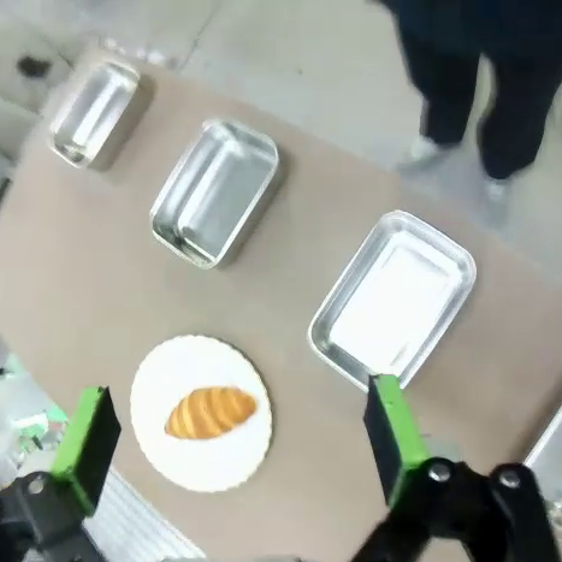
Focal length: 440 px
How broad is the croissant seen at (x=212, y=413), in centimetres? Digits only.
6.4
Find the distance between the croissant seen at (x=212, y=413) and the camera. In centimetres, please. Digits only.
51.0
